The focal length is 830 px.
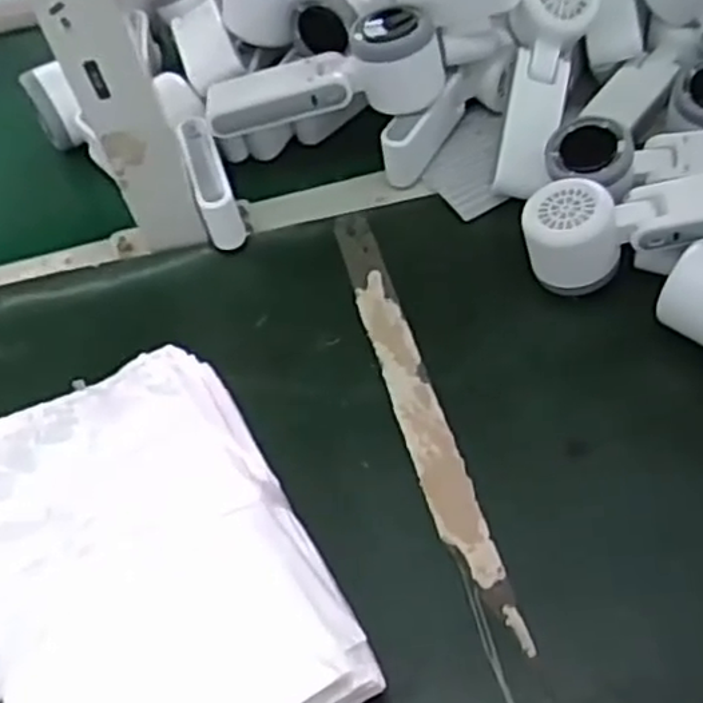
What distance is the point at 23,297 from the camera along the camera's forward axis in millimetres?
568

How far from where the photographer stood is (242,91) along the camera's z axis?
61.0 cm

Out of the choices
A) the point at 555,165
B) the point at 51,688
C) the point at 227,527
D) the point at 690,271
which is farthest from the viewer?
the point at 555,165

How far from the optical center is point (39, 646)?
1.277 feet

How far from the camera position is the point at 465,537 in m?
0.450

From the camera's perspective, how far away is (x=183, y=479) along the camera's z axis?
453 mm

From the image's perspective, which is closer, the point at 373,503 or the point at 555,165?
the point at 373,503

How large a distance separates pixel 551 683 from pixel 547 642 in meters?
0.021

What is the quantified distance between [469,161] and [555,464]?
0.852 feet

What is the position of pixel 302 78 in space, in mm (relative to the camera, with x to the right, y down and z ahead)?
(-31, -185, 589)

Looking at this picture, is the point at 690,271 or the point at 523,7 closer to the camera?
the point at 690,271

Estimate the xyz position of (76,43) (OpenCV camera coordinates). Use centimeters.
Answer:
(-14.2, -16.0, 47.1)

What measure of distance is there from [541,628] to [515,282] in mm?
232

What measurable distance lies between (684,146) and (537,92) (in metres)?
0.108

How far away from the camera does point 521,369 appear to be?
511 millimetres

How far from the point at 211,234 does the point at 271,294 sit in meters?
0.059

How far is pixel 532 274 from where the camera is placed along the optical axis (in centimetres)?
54.7

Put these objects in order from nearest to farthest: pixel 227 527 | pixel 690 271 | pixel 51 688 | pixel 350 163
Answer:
pixel 51 688 → pixel 227 527 → pixel 690 271 → pixel 350 163

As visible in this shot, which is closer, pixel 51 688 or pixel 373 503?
pixel 51 688

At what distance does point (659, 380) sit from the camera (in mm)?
489

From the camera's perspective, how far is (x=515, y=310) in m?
0.534

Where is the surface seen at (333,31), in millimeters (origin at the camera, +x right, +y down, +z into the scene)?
(-10, -226, 613)

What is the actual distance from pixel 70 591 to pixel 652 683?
0.293 m
